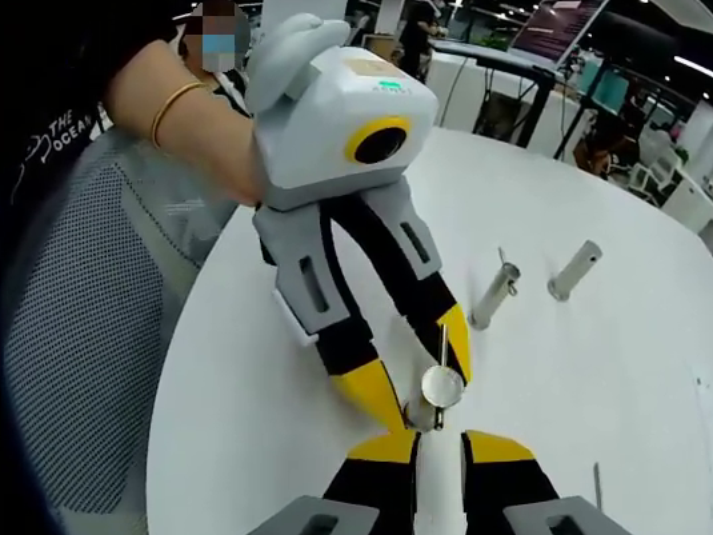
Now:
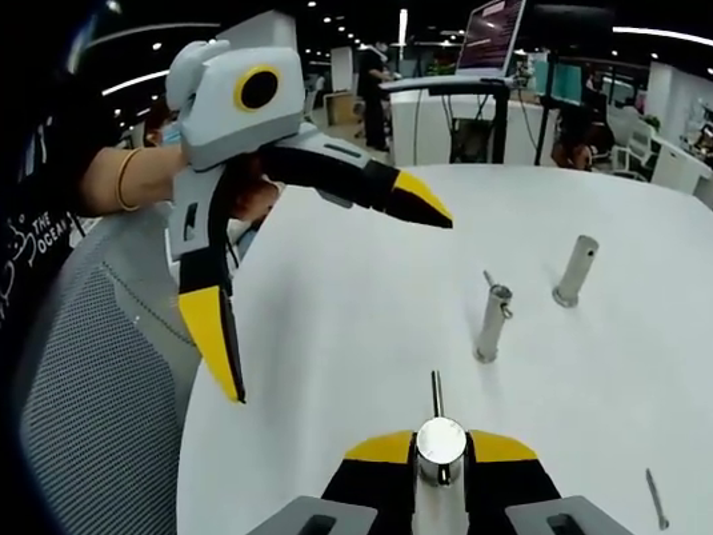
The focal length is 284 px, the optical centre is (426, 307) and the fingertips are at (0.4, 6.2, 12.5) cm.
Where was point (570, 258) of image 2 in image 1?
[573, 257]
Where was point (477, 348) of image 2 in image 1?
[472, 314]
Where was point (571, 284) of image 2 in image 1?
[567, 281]
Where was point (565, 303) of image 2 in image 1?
[557, 296]
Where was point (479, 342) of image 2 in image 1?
[476, 308]
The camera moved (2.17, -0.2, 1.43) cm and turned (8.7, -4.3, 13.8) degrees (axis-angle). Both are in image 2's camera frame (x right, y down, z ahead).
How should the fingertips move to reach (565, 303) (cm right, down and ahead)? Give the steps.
Same point in image 1: (557, 296)
Lens distortion: small
Without the rotation = (557, 296) rotated by (-8.7, 4.3, -13.8) degrees = (582, 304)
Parallax in x = 582 - 565 = 17 px
Pixels from centre = 582 - 426 = 156 px
Depth = (focal length * move right - pixels from centre * move ahead) / parallax = (284 * 2.17 - 156 * 1.43) / 17 = (616.28 - 223.08) / 17 = 393.2 / 17 = 23.1 cm
Right of the camera ~ 12.4 cm
Down from the camera ~ -0.4 cm
Offset = (right, down, depth) - fingertips = (12.4, -0.4, 23.1) - (0.4, 6.2, 12.5) = (12.0, -6.6, 10.6) cm
Between the fingers? no
